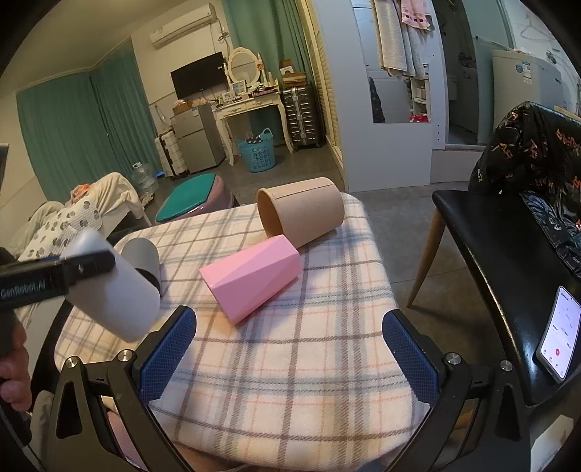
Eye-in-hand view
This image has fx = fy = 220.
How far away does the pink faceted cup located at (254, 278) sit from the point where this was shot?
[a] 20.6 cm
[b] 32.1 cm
a
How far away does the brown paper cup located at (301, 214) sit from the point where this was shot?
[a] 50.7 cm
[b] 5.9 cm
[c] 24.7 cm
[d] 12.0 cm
c
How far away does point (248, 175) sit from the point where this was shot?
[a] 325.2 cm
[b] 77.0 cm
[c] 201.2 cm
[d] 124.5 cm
c
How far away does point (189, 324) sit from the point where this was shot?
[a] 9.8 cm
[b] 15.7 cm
a
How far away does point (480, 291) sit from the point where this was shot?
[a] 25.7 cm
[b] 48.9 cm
a
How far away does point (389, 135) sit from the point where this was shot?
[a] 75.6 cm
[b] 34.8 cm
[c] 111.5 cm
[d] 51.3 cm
c
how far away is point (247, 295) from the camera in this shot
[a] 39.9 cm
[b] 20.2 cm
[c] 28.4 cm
b
